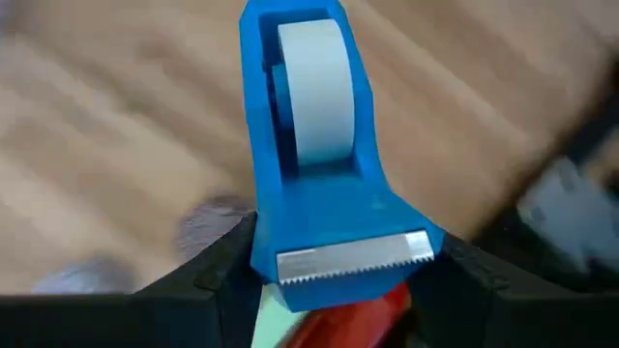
**Question:** quick q: the rigid blue plastic tape dispenser at (314, 145) under 6 cm from the cam?
**Answer:** No.

**Question:** For the log: distance between the spot at pixel (263, 80) and the rigid blue plastic tape dispenser at (314, 145)?
**Answer:** 2.9 cm.

**Question:** From the camera, how far is the spot at pixel (608, 66)?
**Answer:** 23.4 cm.

**Question:** Need depth of the spot at pixel (174, 227) from the camera.
**Answer:** 26.2 cm.

**Question:** How far are the spot at pixel (519, 149) and the spot at pixel (265, 165) from each other?
**Answer:** 23.8 cm.

**Question:** How far does the camera sit from the spot at pixel (57, 132)?
**Answer:** 24.7 cm.

**Question:** How far is the spot at pixel (174, 227) to the spot at pixel (515, 110)?
**Answer:** 28.9 cm.

